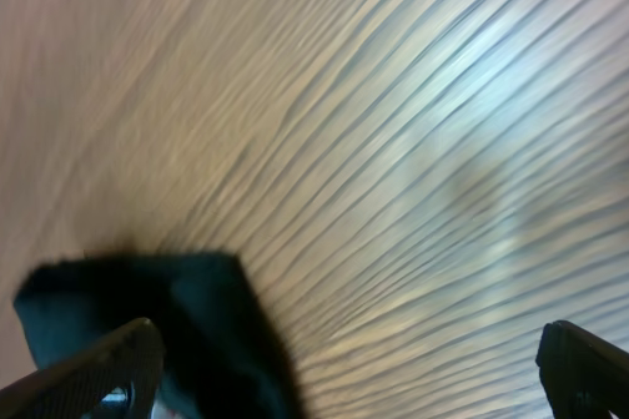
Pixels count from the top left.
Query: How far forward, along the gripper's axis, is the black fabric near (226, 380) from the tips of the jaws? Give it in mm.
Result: Still 116 mm.
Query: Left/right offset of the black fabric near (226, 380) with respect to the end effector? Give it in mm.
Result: Looks like 81 mm left.
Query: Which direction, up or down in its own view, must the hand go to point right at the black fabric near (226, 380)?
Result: In the picture, down.
